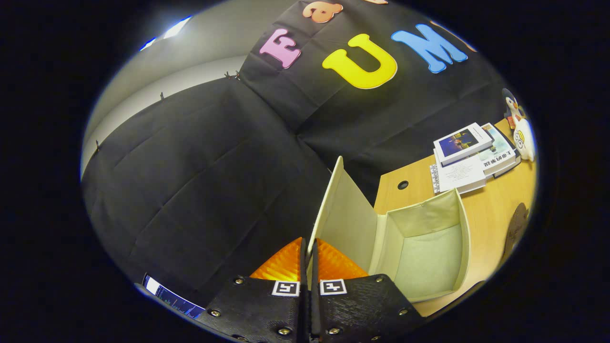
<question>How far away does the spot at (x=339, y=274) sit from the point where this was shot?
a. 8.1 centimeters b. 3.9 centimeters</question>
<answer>a. 8.1 centimeters</answer>
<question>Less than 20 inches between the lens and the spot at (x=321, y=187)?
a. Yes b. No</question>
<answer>b. No</answer>
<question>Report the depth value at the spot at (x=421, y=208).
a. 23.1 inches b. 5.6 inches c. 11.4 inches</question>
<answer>c. 11.4 inches</answer>
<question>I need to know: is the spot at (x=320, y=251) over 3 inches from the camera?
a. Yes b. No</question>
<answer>a. Yes</answer>
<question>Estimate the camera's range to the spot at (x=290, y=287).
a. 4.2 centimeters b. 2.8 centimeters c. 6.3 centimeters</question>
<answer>c. 6.3 centimeters</answer>
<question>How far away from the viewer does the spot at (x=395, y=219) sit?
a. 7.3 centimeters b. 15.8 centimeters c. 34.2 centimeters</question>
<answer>c. 34.2 centimeters</answer>
